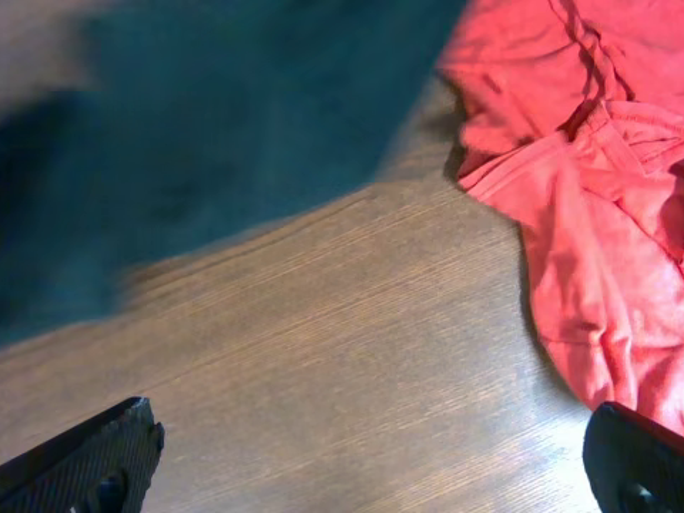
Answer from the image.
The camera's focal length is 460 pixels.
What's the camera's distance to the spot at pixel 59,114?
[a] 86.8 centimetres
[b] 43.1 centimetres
b
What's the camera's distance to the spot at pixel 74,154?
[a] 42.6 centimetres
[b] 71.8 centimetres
a
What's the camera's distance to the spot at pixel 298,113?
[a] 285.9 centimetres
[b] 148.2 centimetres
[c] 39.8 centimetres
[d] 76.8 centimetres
c
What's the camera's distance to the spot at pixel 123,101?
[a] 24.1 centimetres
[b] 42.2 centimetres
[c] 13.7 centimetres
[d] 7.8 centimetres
b
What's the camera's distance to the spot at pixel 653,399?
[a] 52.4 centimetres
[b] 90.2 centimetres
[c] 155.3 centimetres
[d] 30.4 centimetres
d
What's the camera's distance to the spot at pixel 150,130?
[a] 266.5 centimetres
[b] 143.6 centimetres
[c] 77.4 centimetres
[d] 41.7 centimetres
d
